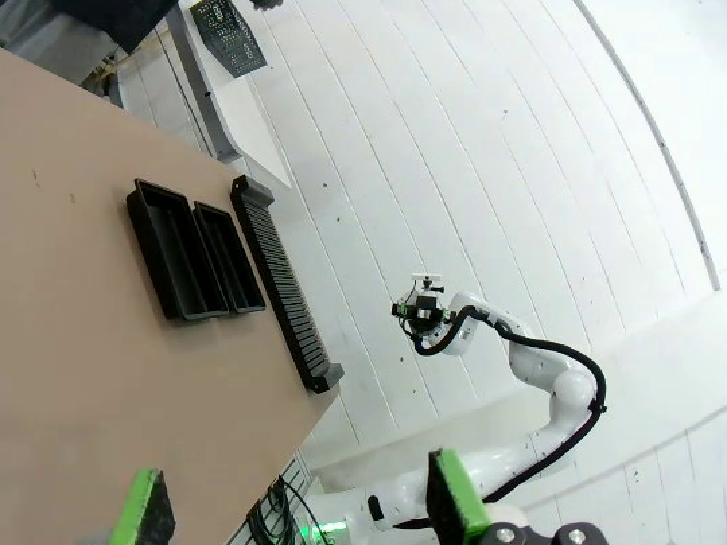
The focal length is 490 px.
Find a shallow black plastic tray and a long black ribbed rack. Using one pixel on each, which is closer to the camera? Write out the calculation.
Shallow black plastic tray: pixel (216, 225), depth ≈ 80.5 cm
Long black ribbed rack: pixel (252, 198), depth ≈ 103.4 cm
Comparison: 80.5 < 103.4
Closer to the camera: shallow black plastic tray
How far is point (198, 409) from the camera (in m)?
0.561
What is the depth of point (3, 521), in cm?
25.4
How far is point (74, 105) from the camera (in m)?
0.520
